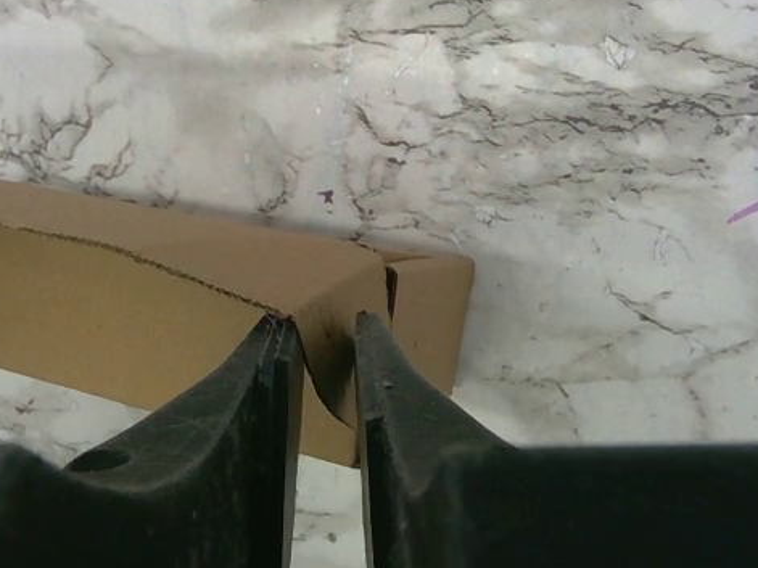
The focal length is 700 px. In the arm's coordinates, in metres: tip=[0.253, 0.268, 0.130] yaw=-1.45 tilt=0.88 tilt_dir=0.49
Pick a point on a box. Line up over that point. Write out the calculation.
Box: at (103, 295)
Spot straight below the gripper: (411, 292)
Gap right in the picture ≈ -0.079 m
Gap up in the picture ≈ -0.001 m
Picture right, in the arm's axes = (cos(yaw), sin(yaw)) = (cos(-1.45), sin(-1.45)) = (0.121, -0.993)
Picture up, in the arm's axes = (-sin(yaw), cos(yaw)) = (0.993, 0.121)
Move = gap right * picture right + gap up * picture up = -0.079 * (0.121, -0.993) + (-0.001) * (0.993, 0.121) = (-0.011, 0.078) m
New position = tip + move = (0.253, 0.268) + (-0.011, 0.078) = (0.242, 0.346) m
Distance to move = sqrt((-0.011)^2 + 0.078^2) = 0.079 m
Lined up before moving (within 0.02 m)? 0.079 >= 0.02, so no
